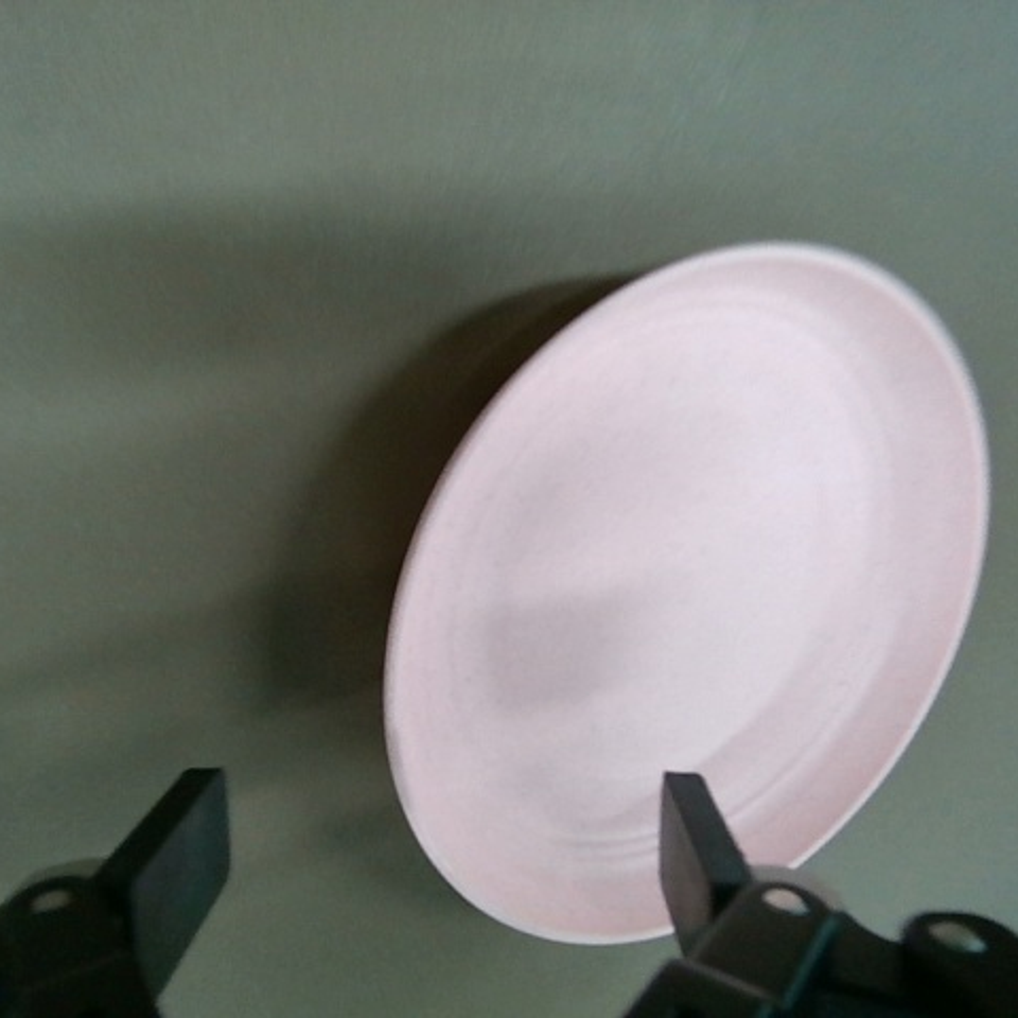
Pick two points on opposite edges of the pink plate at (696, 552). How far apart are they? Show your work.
Physical size ~ 19.8 cm
Edge pixels: (477, 903), (894, 279)
Apparent size = sqrt((894 - 477)**2 + (903 - 279)**2) = 751 px
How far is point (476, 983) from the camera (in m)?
0.263
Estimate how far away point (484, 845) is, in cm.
22.9
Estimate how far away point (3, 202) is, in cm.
15.6
